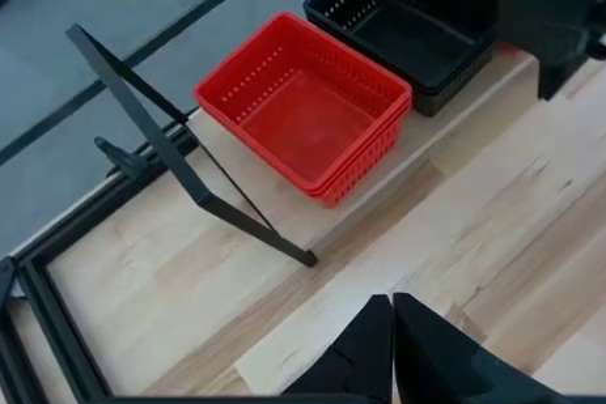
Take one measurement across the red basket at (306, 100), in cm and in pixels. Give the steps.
Real span: about 16.5 cm
Edges: (243, 45), (379, 158)
Span in the image = sqrt((379 - 243)^2 + (158 - 45)^2) = 177 px
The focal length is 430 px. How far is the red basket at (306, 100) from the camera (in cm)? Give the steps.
Distance = focal length * real span / span in the image = 430 * 16.5 / 177 = 40.1 cm
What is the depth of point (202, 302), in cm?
41.4
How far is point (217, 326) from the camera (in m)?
0.402
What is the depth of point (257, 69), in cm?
40.2
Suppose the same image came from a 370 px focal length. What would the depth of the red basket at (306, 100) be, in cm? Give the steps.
Distance = focal length * real span / span in the image = 370 * 16.5 / 177 = 34.5 cm
